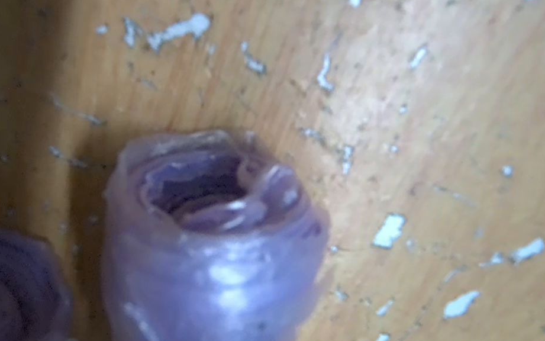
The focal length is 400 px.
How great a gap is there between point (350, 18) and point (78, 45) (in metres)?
0.048

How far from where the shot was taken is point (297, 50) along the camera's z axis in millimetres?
75

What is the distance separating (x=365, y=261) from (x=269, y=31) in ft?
0.178

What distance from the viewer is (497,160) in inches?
3.62

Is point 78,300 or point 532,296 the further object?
point 532,296

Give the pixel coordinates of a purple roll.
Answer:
(210, 295)

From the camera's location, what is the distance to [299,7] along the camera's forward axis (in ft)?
0.236

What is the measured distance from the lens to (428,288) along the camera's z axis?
104 mm

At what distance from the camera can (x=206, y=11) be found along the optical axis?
0.069m

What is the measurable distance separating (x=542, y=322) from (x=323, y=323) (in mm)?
56

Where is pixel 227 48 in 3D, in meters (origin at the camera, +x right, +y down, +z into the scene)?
(-0.008, -0.021, 0.073)

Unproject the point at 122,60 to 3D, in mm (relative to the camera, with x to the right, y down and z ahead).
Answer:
(-28, -19, 70)

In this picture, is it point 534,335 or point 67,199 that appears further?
point 534,335

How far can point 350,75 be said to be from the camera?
79 mm

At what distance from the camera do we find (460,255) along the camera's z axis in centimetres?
10.1

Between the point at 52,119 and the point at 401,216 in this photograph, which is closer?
the point at 52,119

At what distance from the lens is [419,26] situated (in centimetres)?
7.8

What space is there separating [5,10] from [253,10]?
43 mm
